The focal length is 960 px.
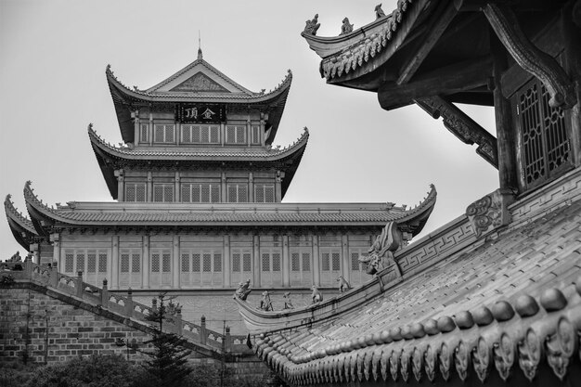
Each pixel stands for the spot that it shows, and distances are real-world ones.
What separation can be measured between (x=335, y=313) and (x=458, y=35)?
3.05 meters

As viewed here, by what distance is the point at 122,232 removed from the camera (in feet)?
121

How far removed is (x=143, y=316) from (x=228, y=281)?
6.59 metres

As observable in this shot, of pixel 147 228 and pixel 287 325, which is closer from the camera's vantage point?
pixel 287 325

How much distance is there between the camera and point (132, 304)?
30.9 meters

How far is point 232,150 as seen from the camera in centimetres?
4206

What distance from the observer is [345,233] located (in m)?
37.9

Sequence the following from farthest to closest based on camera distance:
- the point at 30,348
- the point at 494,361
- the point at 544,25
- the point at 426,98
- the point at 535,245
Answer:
the point at 30,348, the point at 426,98, the point at 544,25, the point at 535,245, the point at 494,361

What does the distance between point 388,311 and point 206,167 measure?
34.5 meters

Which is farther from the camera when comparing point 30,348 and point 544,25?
point 30,348

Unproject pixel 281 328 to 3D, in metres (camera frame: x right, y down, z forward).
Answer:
(-0.10, 1.47, 10.38)

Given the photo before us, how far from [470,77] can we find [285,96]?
35118 mm

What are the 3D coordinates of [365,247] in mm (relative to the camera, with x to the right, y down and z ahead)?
(2957, 2131, 37875)

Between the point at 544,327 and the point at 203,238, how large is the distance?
3493 cm

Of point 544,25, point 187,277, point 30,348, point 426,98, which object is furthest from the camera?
point 187,277

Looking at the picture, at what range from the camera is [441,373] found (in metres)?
4.05

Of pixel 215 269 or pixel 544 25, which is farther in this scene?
pixel 215 269

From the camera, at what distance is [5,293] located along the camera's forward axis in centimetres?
3120

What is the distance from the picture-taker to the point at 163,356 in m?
28.2

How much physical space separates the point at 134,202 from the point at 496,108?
31.5 m

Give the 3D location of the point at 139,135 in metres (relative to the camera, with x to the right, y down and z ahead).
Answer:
(-6.63, -2.53, 42.09)

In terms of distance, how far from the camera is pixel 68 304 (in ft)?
102

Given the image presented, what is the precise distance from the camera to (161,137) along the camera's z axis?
139 ft
